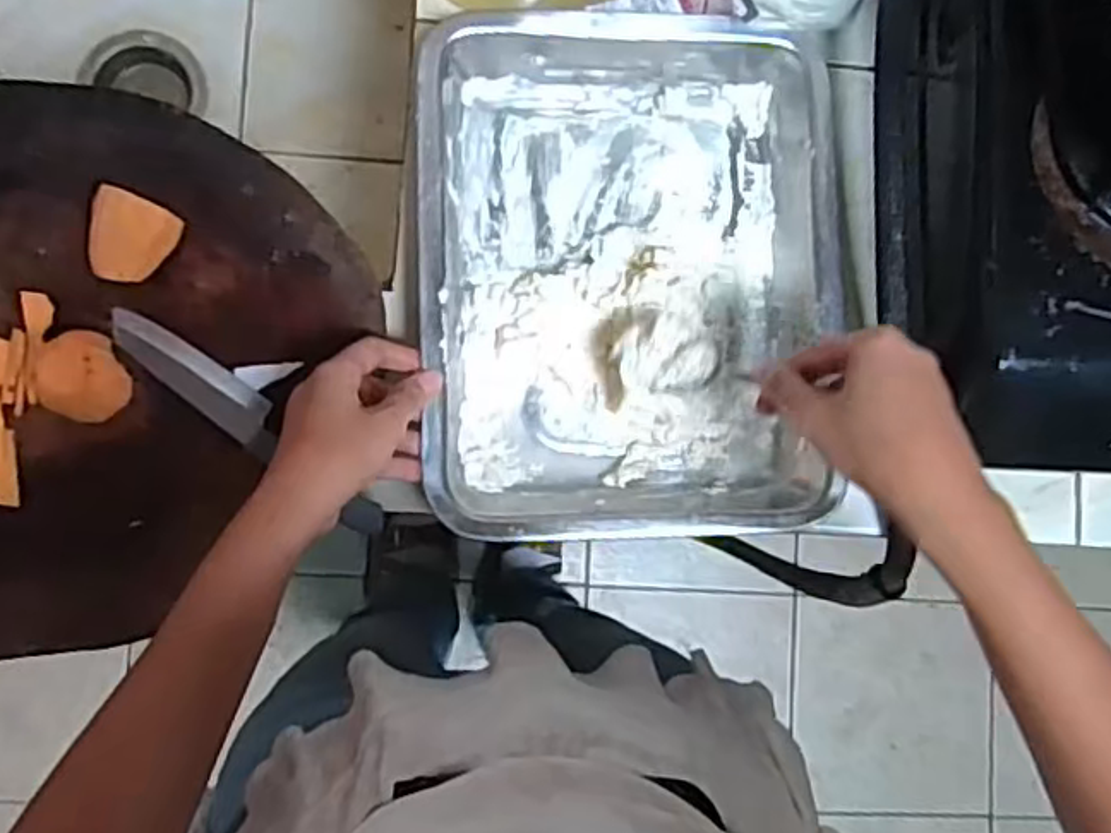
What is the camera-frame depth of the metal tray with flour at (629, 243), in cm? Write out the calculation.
Opposite edges: (629, 12), (629, 538)
Physical span across the view ≈ 30.7 cm
Apparent span = 538 − 12 = 526 px
Focal length ≈ 980 px
Distance = focal length × physical span / apparent span = 980 × 30.7 / 526 = 57.2 cm
